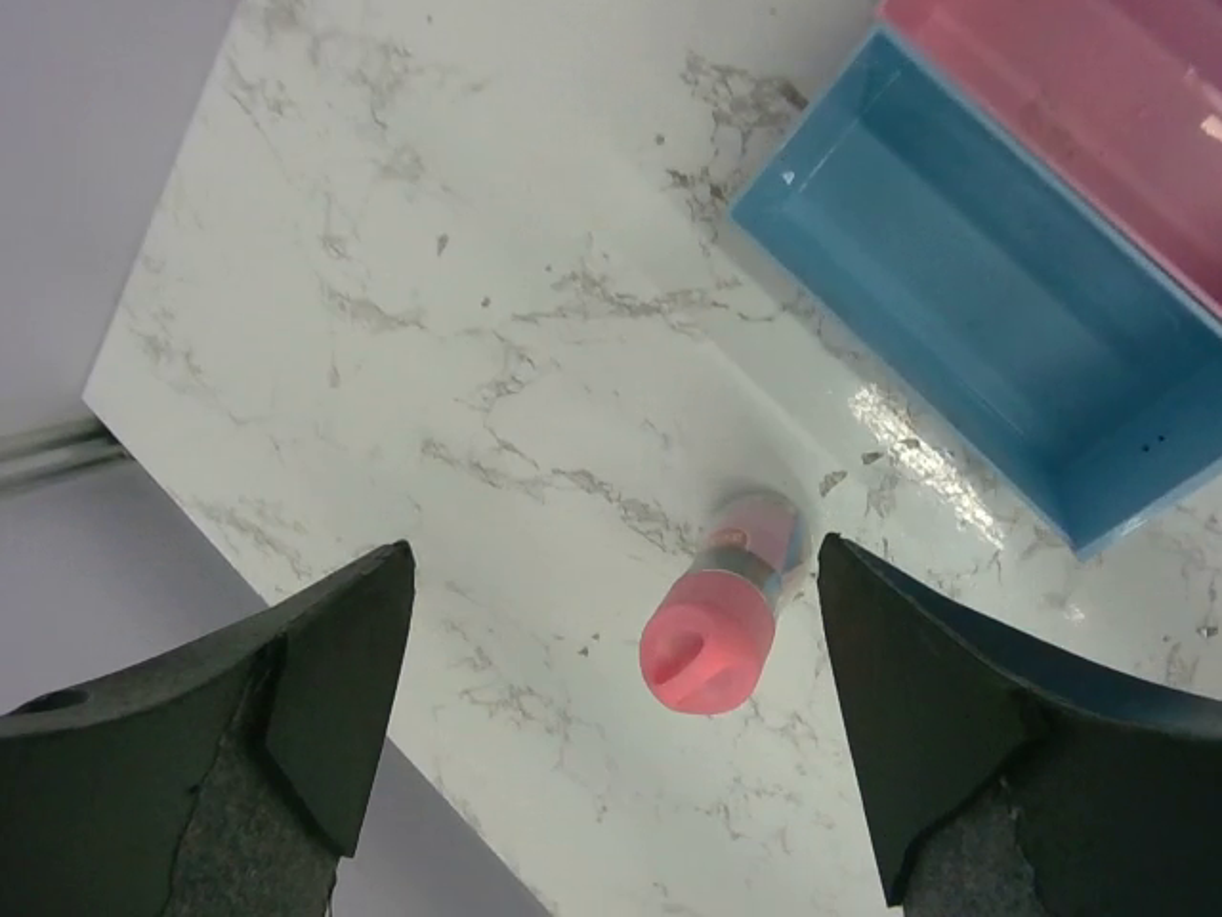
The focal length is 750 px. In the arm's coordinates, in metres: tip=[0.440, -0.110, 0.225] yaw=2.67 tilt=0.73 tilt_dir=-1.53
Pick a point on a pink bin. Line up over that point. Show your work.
Pink bin: pixel (1104, 85)
Spot straight below the gripper: (809, 392)
Error right in the picture ≈ 0.098 m
Error up in the picture ≈ 0.116 m
Picture right, in the arm's axes = (cos(yaw), sin(yaw)) = (cos(2.67), sin(2.67)) = (-0.891, 0.454)
Picture up, in the arm's axes = (-sin(yaw), cos(yaw)) = (-0.454, -0.891)
Move = error right · picture right + error up · picture up = 0.098 · (-0.891, 0.454) + 0.116 · (-0.454, -0.891) = (-0.140, -0.059) m
Goal = tip + move = (0.440, -0.110) + (-0.140, -0.059) = (0.300, -0.169) m
Length of the move = √((-0.140)² + (-0.059)²) = 0.152 m
Lined up to begin with (within 0.02 m)? 0.152 ≥ 0.02, so no
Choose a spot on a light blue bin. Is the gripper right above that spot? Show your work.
Light blue bin: pixel (1012, 306)
Spot straight below the gripper: (809, 392)
Error right in the picture ≈ 0.078 m
Error up in the picture ≈ 0.039 m
Picture right, in the arm's axes = (cos(yaw), sin(yaw)) = (cos(2.67), sin(2.67)) = (-0.891, 0.454)
Picture up, in the arm's axes = (-sin(yaw), cos(yaw)) = (-0.454, -0.891)
Move = error right · picture right + error up · picture up = 0.078 · (-0.891, 0.454) + 0.039 · (-0.454, -0.891) = (-0.087, 0.001) m
Goal = tip + move = (0.440, -0.110) + (-0.087, 0.001) = (0.353, -0.109) m
Length of the move = √((-0.087)² + 0.001²) = 0.087 m
Lined up (within 0.02 m)? 0.087 ≥ 0.02, so no
